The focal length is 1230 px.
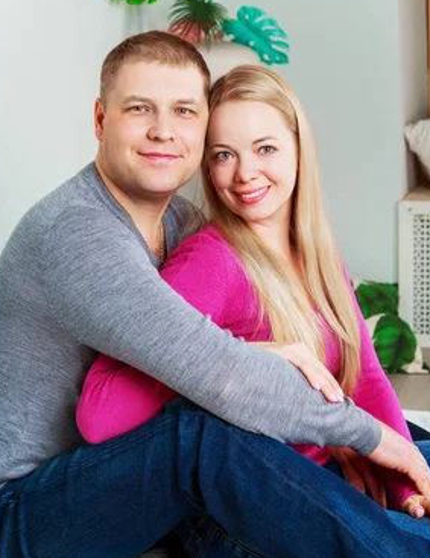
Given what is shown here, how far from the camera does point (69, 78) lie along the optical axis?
348cm

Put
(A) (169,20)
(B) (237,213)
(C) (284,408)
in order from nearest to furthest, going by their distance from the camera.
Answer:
(C) (284,408)
(B) (237,213)
(A) (169,20)

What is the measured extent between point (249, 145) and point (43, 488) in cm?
65

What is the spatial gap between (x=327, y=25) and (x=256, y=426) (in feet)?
9.58

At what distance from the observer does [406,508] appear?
6.41 ft

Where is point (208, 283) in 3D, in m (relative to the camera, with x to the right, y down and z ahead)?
(-0.01, 0.01, 1.95)

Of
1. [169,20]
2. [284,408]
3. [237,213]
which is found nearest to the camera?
[284,408]

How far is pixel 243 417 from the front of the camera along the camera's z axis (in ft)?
5.74

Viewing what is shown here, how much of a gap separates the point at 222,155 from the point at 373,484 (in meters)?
0.60

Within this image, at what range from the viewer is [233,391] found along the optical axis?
1.74m

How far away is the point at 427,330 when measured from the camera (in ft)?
14.9

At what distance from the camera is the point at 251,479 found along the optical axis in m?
1.73

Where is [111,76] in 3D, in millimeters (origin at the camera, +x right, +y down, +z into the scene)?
(-167, -327, 1980)

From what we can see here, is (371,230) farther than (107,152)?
Yes

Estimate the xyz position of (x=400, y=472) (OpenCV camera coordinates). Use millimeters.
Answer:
(302, 314, 2011)

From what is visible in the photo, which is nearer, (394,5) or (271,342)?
(271,342)

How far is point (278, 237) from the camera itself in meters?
2.15

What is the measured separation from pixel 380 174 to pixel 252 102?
2487mm

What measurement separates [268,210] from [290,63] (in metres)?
2.50

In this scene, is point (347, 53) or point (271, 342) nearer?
point (271, 342)

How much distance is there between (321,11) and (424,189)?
83cm

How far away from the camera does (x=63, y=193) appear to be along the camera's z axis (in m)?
1.90

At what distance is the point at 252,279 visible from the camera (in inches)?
79.0
